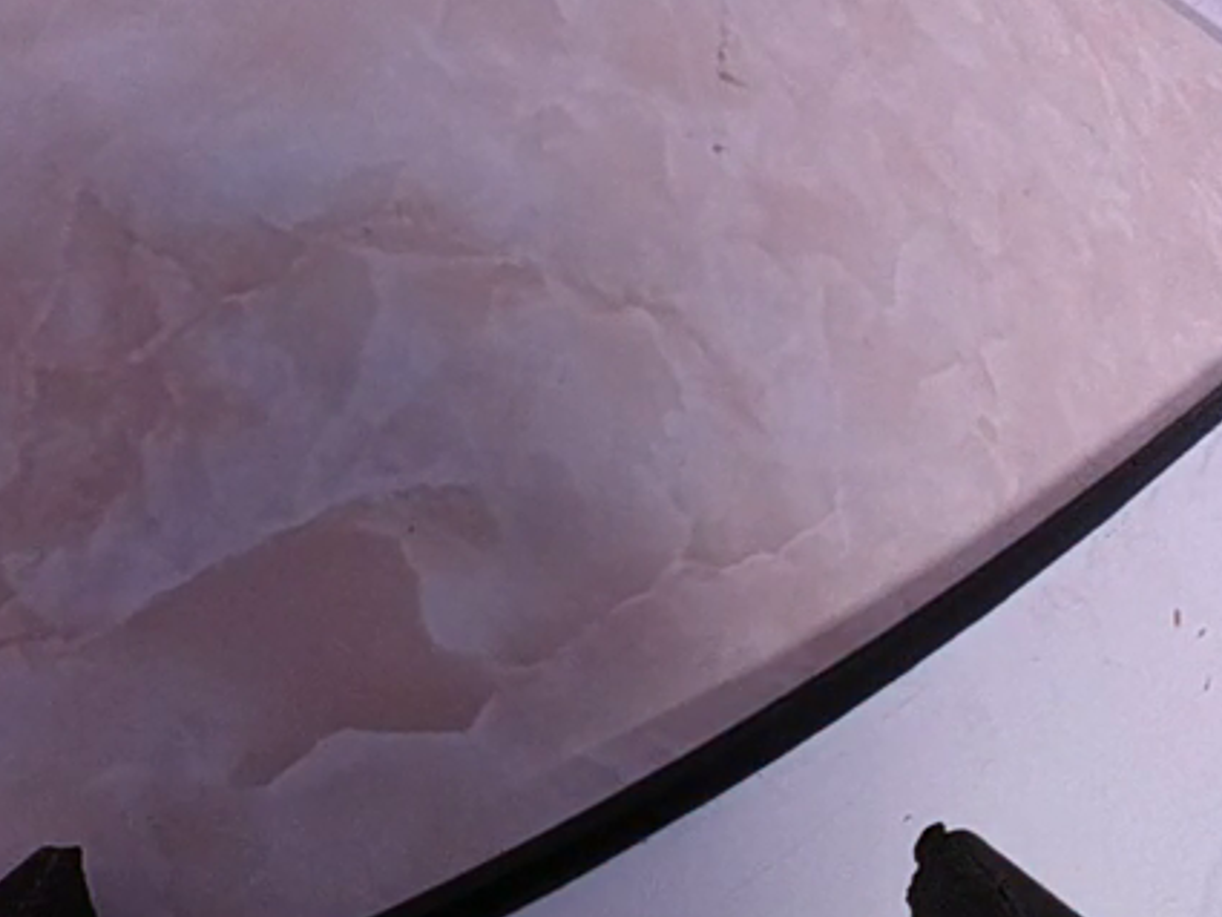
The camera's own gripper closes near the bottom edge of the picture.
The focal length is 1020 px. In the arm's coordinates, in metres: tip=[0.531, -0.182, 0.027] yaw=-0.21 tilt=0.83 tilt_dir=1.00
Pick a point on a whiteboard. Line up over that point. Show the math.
Whiteboard: at (1163, 720)
Spot straight below the gripper: (447, 881)
Offset right in the image: about 0.142 m
Offset up in the image: about 0.008 m
Image right, in the arm's axes = (cos(yaw), sin(yaw)) = (cos(-0.21), sin(-0.21)) = (0.978, -0.208)
Image up, in the arm's axes = (-sin(yaw), cos(yaw)) = (0.208, 0.978)
Move = offset right * image right + offset up * image up = 0.142 * (0.978, -0.208) + 0.008 * (0.208, 0.978) = (0.141, -0.022) m
Target = tip + move = (0.531, -0.182) + (0.141, -0.022) = (0.672, -0.204) m
Length of the move = sqrt(0.141^2 + (-0.022)^2) = 0.143 m
Lined up before the move (within 0.02 m)? 0.143 >= 0.02, so no
